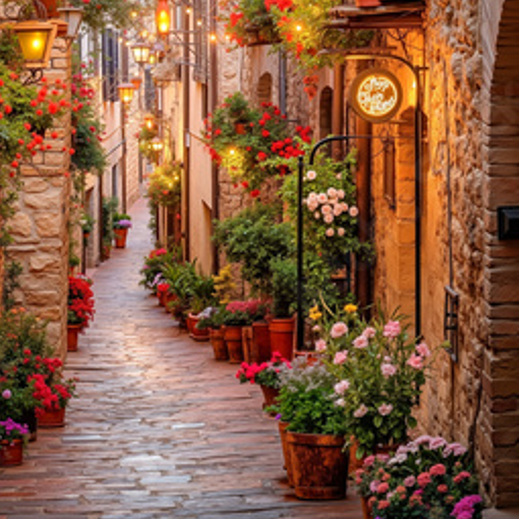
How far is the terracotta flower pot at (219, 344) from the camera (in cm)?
1475.0
